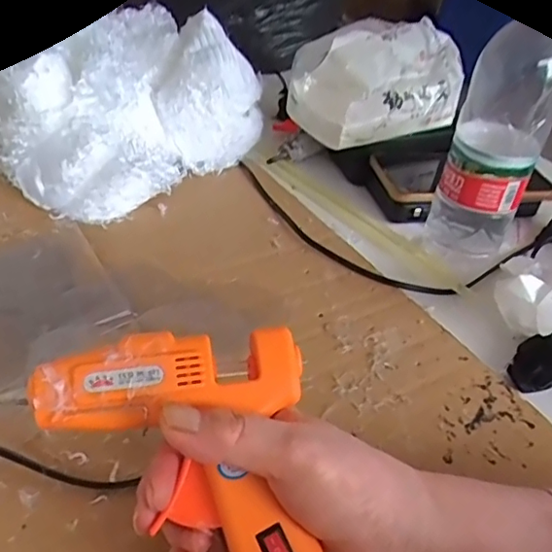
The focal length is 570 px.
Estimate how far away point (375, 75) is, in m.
0.495
